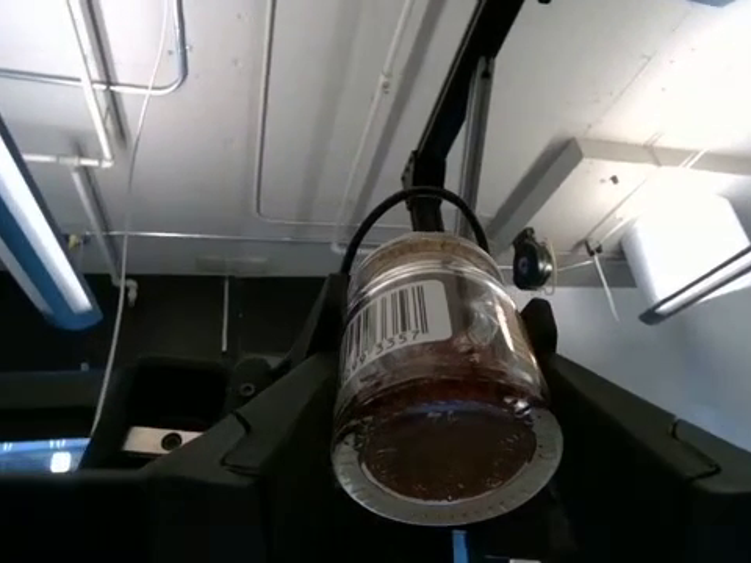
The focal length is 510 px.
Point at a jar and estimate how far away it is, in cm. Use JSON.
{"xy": [445, 427], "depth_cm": 8.2}
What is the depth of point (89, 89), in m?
2.045
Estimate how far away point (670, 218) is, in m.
3.407
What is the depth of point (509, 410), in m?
0.081
